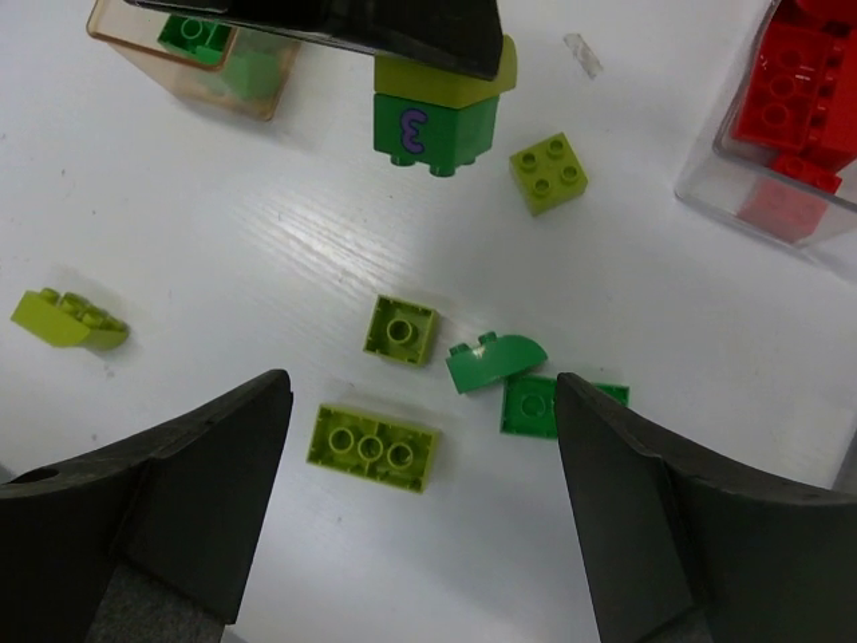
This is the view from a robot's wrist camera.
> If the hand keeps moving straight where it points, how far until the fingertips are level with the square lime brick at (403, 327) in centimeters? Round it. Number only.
10
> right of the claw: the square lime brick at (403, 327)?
No
